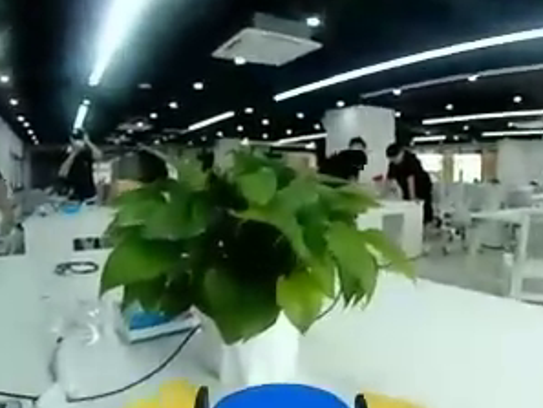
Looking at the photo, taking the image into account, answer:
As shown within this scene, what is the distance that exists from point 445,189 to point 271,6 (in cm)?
320.9

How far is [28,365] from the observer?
0.492m

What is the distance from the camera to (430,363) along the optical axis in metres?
0.529

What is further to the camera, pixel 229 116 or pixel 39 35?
pixel 229 116

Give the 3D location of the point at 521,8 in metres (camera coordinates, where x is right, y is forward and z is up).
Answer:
(2.268, 2.672, 1.811)

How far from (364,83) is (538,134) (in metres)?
2.761

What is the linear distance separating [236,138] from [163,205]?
17.684ft

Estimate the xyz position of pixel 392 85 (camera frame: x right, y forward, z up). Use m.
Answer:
(1.622, 4.900, 1.617)

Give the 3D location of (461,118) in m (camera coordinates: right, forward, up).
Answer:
(2.821, 5.188, 1.291)

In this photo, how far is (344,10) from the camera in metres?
3.263

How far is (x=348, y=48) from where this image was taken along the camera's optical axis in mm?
3996

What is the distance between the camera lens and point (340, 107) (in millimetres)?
5434

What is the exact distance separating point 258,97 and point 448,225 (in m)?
3.164

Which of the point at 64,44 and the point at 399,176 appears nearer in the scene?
the point at 64,44

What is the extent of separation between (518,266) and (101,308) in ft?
6.001

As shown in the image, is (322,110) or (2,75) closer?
(2,75)

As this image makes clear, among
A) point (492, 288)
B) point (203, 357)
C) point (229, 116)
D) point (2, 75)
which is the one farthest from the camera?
point (229, 116)

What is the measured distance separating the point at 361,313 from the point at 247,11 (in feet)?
11.004

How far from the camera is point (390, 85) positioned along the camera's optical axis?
4.905m

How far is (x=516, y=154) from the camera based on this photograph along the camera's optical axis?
4832 mm

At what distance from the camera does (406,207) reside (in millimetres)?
4131

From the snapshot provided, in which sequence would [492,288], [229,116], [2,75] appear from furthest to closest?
1. [229,116]
2. [2,75]
3. [492,288]

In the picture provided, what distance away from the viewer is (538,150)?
15.222 ft
